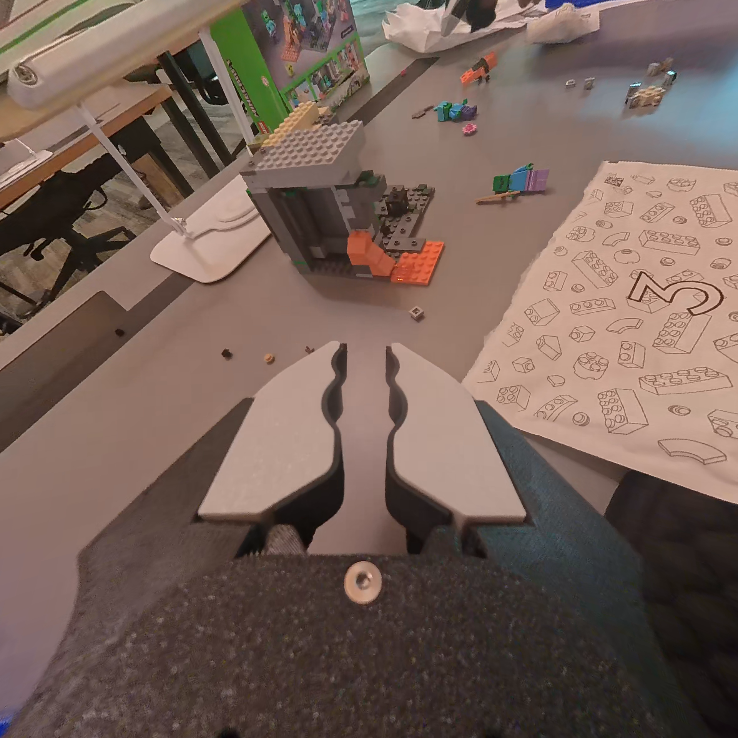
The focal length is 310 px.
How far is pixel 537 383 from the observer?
18.1 cm

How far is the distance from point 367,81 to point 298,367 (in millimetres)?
635

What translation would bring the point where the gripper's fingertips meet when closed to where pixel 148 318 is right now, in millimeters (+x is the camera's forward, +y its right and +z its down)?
(186, -233, -44)

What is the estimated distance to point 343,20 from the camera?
45.8cm

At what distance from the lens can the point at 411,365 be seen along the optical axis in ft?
0.36

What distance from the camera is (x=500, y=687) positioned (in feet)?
0.13

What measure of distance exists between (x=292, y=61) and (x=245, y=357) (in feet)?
1.45

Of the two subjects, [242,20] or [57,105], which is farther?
[242,20]

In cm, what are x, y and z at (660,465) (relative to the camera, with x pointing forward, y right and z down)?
(13.2, 12.5, 4.1)

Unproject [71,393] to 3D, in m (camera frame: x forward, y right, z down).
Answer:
(0.297, -0.286, 0.023)

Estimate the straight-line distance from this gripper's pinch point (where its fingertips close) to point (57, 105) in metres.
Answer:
0.32

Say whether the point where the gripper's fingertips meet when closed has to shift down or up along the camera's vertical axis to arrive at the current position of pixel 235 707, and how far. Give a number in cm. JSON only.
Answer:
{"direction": "down", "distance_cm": 5.0}

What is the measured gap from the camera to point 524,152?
0.999ft

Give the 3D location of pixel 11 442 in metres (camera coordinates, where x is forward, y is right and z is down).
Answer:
(0.283, -0.327, 0.067)

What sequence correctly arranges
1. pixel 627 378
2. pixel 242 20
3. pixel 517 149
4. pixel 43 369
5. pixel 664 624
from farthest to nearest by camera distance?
pixel 242 20 → pixel 43 369 → pixel 517 149 → pixel 627 378 → pixel 664 624

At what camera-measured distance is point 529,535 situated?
6.0cm

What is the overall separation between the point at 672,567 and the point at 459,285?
19.0 centimetres

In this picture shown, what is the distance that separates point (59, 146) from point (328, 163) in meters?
1.58

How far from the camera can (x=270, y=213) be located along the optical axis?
0.25 metres

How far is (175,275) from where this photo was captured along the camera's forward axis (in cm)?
36.1

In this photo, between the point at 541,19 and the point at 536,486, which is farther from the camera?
the point at 541,19

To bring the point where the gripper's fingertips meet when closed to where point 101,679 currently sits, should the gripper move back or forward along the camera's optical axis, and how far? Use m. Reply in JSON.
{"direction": "back", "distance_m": 0.104}

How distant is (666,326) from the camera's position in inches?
6.69

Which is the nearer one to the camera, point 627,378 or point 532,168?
point 627,378

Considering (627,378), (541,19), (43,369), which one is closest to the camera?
(627,378)

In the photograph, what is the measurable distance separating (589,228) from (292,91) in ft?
1.48

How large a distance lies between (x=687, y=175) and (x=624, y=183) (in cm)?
3.5
